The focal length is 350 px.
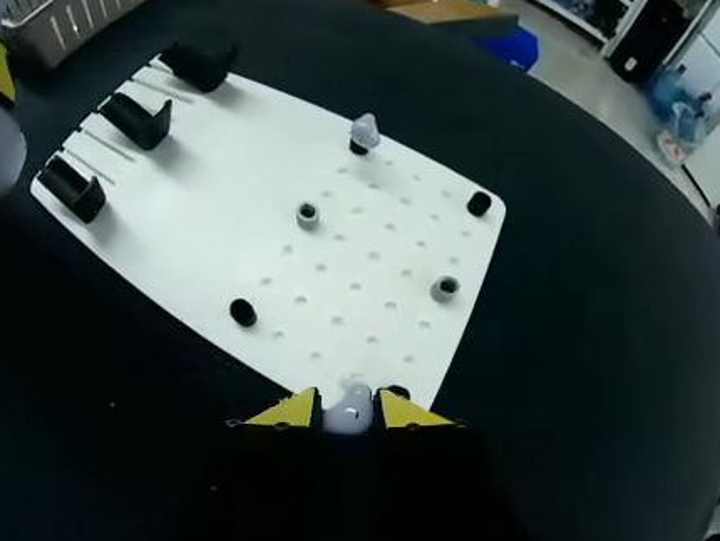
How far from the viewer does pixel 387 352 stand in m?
0.168

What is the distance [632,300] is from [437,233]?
170 mm

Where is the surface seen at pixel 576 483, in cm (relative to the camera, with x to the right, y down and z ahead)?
(13.4, 13.2, 15.9)

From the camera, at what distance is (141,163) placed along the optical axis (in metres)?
0.185

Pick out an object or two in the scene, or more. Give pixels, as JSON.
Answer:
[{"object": "small lavender earbud", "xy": [345, 417]}]

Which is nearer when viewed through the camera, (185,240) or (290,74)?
(185,240)

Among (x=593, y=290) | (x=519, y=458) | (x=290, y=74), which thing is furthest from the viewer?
(x=290, y=74)

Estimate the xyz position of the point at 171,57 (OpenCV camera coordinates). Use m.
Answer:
(-0.132, -0.150, 0.190)

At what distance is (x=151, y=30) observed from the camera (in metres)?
0.249

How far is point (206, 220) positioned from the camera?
17.8 cm

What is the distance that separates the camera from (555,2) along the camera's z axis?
187.0 cm

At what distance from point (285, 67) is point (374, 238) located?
164 millimetres

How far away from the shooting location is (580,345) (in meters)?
0.191

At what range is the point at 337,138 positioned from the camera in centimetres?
20.9

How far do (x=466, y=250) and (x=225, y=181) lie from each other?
14.3 cm

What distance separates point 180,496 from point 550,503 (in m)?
0.204

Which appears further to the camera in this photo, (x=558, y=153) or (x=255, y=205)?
(x=558, y=153)

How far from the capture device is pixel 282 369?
0.520 feet
